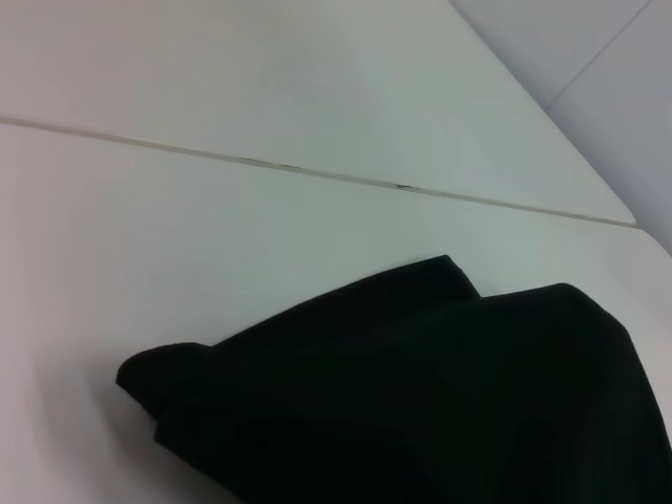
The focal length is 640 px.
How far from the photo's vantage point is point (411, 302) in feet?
1.150

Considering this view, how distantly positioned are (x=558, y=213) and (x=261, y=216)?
39.0cm

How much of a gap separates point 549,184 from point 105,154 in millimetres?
499

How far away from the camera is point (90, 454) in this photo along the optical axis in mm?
198

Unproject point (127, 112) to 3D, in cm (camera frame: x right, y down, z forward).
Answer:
(-10.1, -7.2, 32.2)

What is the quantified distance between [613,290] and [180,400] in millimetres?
468

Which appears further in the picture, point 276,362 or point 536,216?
point 536,216

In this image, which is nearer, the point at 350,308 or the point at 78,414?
the point at 78,414

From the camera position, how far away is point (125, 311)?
0.791 ft

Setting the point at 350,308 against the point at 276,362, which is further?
the point at 350,308

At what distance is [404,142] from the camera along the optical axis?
51.4 cm

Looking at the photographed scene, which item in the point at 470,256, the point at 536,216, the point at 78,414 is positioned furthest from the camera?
the point at 536,216

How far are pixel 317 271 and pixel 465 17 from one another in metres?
0.768

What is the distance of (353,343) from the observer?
287 millimetres

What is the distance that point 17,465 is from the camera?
0.599 feet

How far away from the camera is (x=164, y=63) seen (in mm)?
374

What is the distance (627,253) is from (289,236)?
18.43 inches

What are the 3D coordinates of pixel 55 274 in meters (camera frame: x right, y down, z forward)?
(-0.099, 0.007, 0.234)

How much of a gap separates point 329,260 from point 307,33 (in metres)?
0.275

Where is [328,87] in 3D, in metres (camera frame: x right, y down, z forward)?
(-0.001, -0.129, 0.492)

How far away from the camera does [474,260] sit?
17.63 inches

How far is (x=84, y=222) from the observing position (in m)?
0.259

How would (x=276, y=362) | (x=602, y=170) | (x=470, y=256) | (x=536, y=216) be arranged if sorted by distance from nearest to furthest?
(x=276, y=362) → (x=470, y=256) → (x=536, y=216) → (x=602, y=170)
